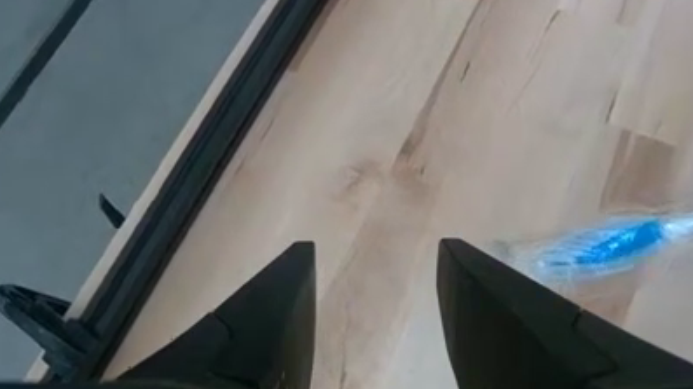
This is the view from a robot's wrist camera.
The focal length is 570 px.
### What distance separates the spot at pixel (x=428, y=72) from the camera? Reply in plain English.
About 33.2 cm from the camera.

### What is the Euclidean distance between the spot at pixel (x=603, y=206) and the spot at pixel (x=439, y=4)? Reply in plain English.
roughly 15.7 cm

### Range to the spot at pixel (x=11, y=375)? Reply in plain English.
It's 137.6 cm away.

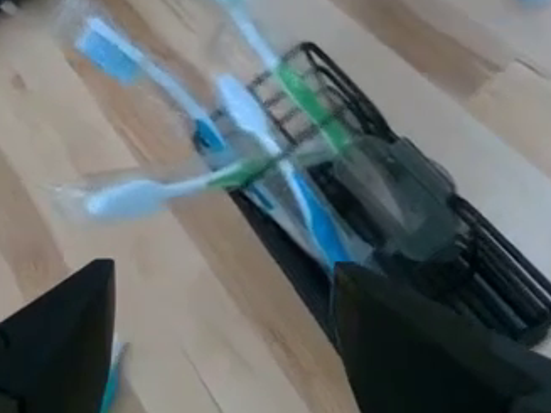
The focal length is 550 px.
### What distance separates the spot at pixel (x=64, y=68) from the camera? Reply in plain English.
About 44.3 cm from the camera.

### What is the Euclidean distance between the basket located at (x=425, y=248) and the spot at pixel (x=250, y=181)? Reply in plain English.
roughly 7.8 cm

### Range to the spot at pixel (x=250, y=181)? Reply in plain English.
It's 25.0 cm away.

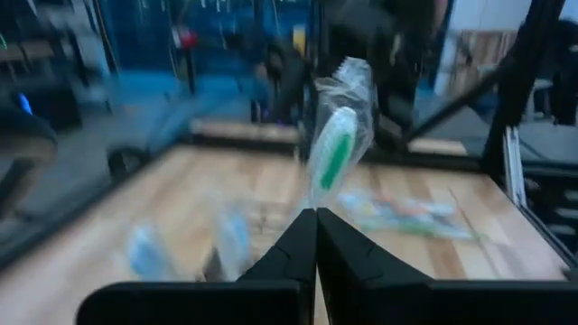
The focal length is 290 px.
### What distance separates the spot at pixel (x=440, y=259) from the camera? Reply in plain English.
About 39.9 cm from the camera.

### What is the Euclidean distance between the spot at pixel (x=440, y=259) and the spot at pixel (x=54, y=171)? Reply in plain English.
roughly 298.3 cm

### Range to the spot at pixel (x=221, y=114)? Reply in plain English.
It's 383.7 cm away.

